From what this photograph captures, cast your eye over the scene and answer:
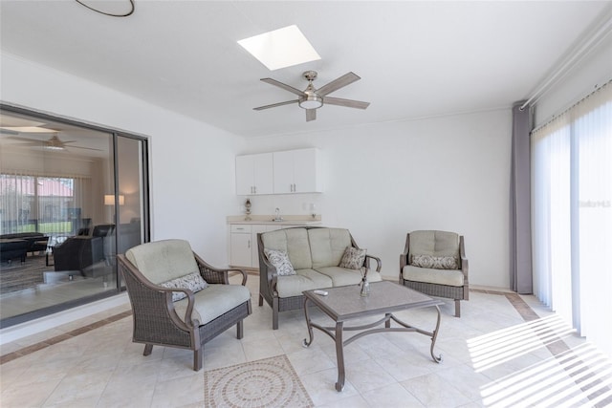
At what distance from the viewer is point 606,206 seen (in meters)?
2.34

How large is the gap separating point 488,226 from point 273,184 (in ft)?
11.9

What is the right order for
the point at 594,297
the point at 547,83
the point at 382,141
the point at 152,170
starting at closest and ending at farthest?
the point at 594,297, the point at 547,83, the point at 152,170, the point at 382,141

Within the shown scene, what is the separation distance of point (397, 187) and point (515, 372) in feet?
10.0

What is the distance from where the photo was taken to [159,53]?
262cm

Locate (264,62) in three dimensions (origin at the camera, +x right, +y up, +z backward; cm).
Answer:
(-40, 136, -277)

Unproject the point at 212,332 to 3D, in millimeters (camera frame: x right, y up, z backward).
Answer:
(-768, -1056, -2379)

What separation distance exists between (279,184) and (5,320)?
12.7 ft

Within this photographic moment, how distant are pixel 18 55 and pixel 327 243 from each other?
146 inches

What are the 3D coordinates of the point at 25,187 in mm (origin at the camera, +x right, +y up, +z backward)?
(-2872, 166, -2955)

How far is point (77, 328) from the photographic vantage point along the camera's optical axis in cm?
303

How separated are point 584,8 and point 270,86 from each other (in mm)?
2709

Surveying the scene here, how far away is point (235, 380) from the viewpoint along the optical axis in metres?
2.11

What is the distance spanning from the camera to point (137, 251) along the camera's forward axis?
2494 millimetres

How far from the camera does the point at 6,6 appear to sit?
201cm

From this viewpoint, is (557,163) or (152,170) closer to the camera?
(557,163)

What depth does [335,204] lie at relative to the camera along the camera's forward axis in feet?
17.2

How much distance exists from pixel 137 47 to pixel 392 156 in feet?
12.4

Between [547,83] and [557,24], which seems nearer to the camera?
[557,24]

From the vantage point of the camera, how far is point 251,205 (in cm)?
596

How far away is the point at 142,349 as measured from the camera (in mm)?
2592

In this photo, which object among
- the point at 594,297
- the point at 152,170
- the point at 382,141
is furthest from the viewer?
the point at 382,141

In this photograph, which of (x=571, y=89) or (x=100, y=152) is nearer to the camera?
(x=571, y=89)
